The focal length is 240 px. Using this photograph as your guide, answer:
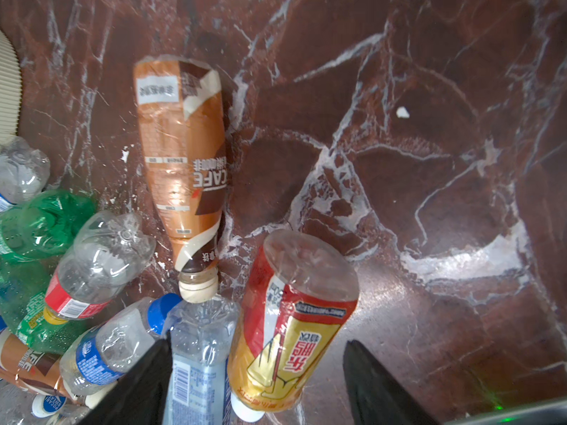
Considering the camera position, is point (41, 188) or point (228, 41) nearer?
point (228, 41)

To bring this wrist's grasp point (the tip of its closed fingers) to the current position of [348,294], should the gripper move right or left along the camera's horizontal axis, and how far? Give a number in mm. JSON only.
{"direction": "right", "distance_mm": 47}

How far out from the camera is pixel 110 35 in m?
0.212

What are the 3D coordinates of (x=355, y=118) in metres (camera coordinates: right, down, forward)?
(0.046, -0.058, 0.166)

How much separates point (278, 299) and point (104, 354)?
0.619 ft

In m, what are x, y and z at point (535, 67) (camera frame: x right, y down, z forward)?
(0.128, -0.070, 0.141)

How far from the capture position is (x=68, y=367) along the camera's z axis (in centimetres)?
21.4

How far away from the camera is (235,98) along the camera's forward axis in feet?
0.613

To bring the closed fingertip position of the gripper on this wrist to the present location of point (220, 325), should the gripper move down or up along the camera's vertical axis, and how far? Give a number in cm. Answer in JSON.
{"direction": "down", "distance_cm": 2.9}

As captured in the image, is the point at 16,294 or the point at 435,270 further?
the point at 16,294

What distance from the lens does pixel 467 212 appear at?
0.515ft

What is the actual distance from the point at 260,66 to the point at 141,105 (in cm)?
9.0

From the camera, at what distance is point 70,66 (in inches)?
9.07

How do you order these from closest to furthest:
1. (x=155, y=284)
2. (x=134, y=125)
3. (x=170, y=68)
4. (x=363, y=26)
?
(x=170, y=68) < (x=363, y=26) < (x=134, y=125) < (x=155, y=284)

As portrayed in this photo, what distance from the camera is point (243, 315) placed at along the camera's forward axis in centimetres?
15.2

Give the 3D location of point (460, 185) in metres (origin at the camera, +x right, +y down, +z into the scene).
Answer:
(0.103, -0.015, 0.156)

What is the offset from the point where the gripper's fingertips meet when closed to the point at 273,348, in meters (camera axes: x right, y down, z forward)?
(0.006, 0.021, 0.042)

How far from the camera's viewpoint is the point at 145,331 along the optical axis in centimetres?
19.7

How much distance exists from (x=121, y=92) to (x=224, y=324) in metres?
0.224

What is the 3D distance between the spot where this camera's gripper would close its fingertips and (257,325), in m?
0.045

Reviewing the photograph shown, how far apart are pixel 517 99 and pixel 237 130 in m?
0.167

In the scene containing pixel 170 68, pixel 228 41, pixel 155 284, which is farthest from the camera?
pixel 155 284

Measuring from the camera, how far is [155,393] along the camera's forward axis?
0.243ft

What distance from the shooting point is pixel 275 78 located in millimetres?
177

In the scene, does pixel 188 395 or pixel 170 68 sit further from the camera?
pixel 188 395

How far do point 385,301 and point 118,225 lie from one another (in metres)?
0.220

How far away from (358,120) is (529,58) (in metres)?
0.083
